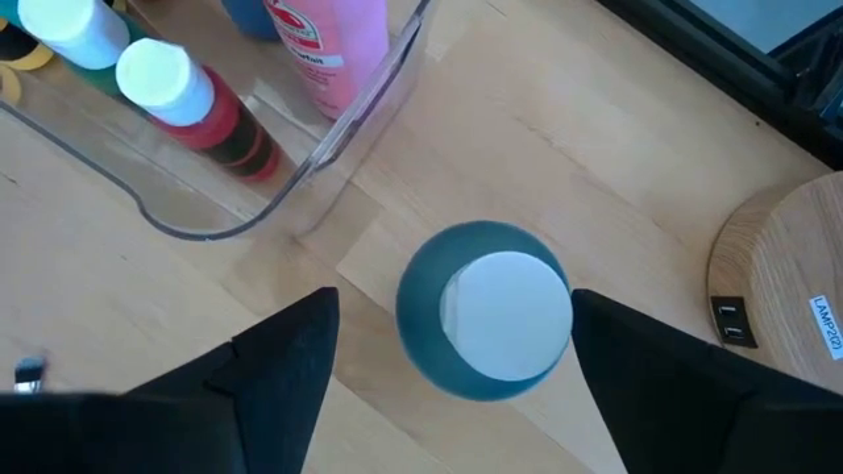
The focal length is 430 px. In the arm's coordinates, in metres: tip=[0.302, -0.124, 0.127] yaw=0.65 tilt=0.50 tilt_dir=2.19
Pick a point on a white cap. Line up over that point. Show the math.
White cap: at (488, 312)
Spot straight below the gripper: (460, 307)
Offset right in the picture ≈ 0.004 m
Offset up in the picture ≈ 0.000 m
Picture right, in the arm's axes = (cos(yaw), sin(yaw)) = (cos(0.65), sin(0.65)) = (0.796, 0.605)
Picture up, in the arm's axes = (-sin(yaw), cos(yaw)) = (-0.605, 0.796)
Move = offset right * picture right + offset up * picture up = 0.004 * (0.796, 0.605) + 0.000 * (-0.605, 0.796) = (0.003, 0.002) m
New position = tip + move = (0.302, -0.124) + (0.003, 0.002) = (0.305, -0.122) m
Distance to move = sqrt(0.003^2 + 0.002^2) = 0.004 m
Lined up already (within 0.02 m)? 0.004 < 0.02, so yes
